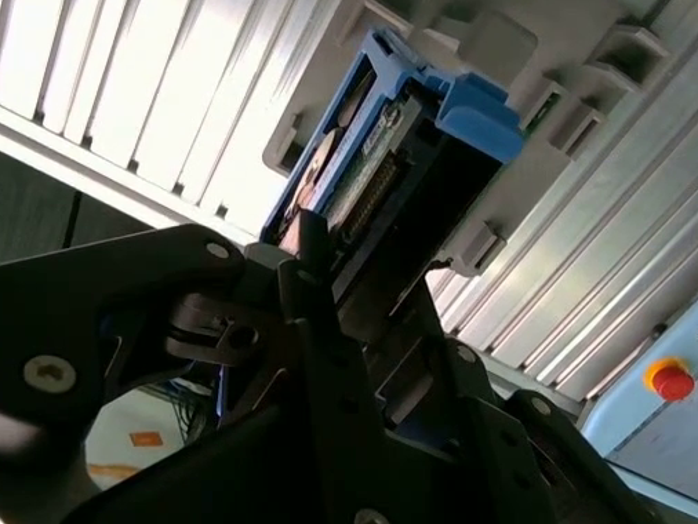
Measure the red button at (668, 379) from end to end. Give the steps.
True size ≈ 3.8 cm
Opposite edges: (657, 360), (680, 401)
Size in pixels = √((680 - 657)² + (401 - 360)²) = 47 px
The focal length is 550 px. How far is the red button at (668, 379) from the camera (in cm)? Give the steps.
Distance = focal length × true size / size in pixels = 550 × 3.8 / 47 = 44.5 cm
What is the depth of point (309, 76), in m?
0.393
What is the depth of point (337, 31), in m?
0.377
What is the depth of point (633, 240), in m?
0.449
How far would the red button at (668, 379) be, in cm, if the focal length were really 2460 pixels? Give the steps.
Distance = focal length × true size / size in pixels = 2460 × 3.8 / 47 = 198.9 cm
